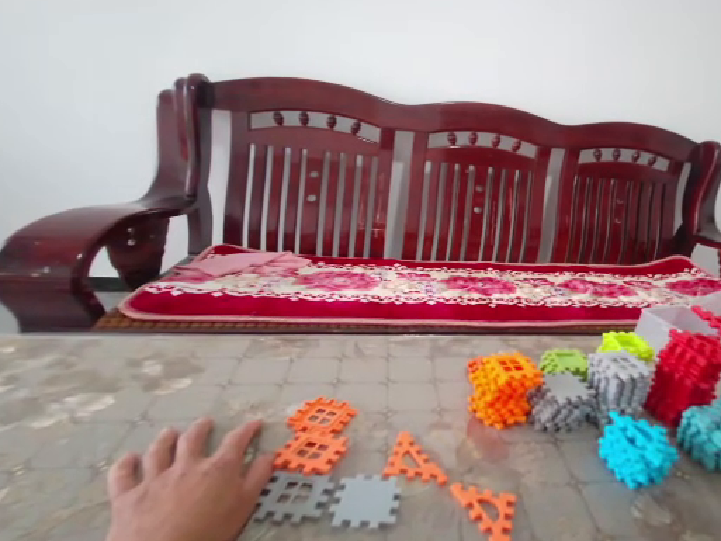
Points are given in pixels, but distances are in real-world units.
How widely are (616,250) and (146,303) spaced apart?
4.329 feet

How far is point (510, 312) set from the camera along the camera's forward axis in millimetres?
958

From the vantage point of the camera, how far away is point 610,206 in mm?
1339

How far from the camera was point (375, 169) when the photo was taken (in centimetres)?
134.1

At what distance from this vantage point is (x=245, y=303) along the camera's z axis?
3.279 ft

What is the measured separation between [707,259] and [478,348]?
123.8cm

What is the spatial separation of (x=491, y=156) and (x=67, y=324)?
44.55 inches

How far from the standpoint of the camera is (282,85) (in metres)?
1.277

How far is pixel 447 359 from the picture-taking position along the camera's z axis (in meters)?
0.595

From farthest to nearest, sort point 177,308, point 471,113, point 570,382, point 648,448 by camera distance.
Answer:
point 471,113 → point 177,308 → point 570,382 → point 648,448

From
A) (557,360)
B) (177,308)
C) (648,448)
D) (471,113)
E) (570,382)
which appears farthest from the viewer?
(471,113)

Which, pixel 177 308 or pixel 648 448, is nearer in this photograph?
pixel 648 448

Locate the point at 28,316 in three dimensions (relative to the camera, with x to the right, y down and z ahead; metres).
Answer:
(-0.550, 0.099, 0.984)

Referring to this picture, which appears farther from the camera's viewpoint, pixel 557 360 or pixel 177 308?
pixel 177 308

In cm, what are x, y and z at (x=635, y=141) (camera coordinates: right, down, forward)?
(90.1, -57.0, 125.3)

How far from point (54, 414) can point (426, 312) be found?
59.8 centimetres

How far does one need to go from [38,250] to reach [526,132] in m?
1.193

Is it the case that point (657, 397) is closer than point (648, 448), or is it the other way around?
point (648, 448)

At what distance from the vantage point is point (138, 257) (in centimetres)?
119.5

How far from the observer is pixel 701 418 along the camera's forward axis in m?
0.396

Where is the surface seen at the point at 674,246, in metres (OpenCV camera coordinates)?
(1.109, -0.107, 1.344)

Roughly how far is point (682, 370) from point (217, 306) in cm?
84.3

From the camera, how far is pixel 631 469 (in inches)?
14.65
